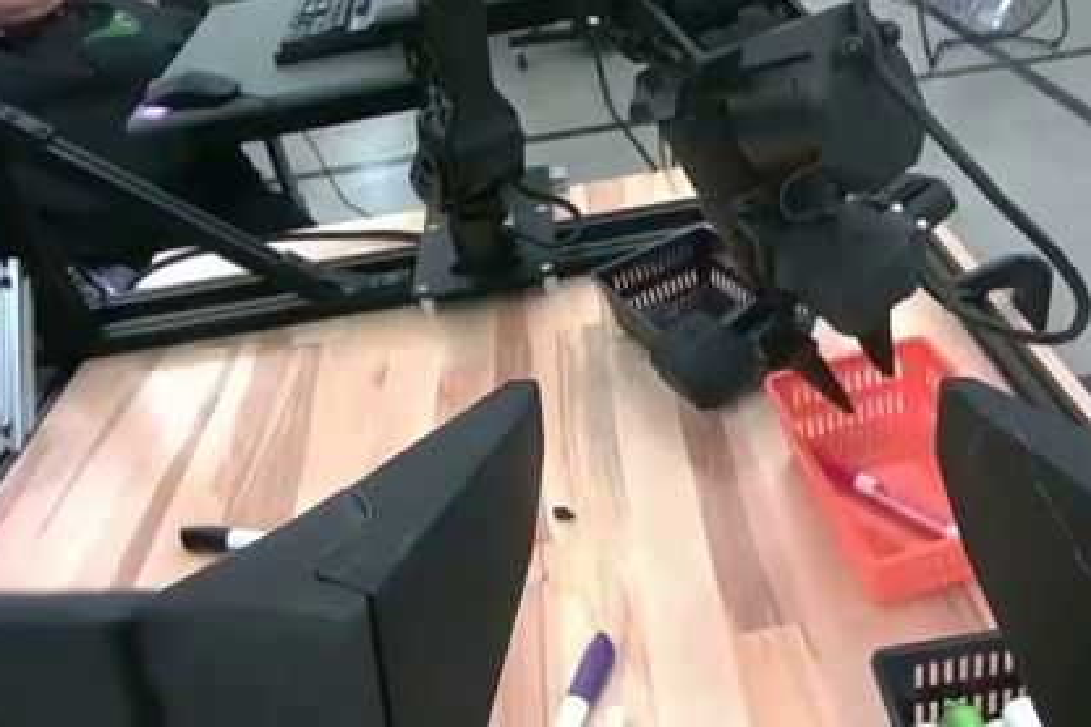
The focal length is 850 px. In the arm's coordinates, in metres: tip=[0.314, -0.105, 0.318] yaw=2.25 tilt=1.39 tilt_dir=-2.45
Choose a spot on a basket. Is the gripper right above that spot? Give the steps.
Basket: at (864, 472)
Where the gripper would land: below the image
Gap right in the image ≈ 0.102 m
Gap up in the image ≈ 0.300 m
Image right, in the arm's axes = (cos(yaw), sin(yaw)) = (cos(2.25), sin(2.25)) = (-0.628, 0.778)
Image up, in the arm's axes = (-sin(yaw), cos(yaw)) = (-0.778, -0.628)
Move = gap right × image right + gap up × image up = 0.102 × (-0.628, 0.778) + 0.300 × (-0.778, -0.628) = (-0.297, -0.109) m
Target = tip + move = (0.314, -0.105) + (-0.297, -0.109) = (0.017, -0.214) m
Length of the move = √((-0.297)² + (-0.109)²) = 0.316 m
Lined up (within 0.02 m)? 0.316 ≥ 0.02, so no
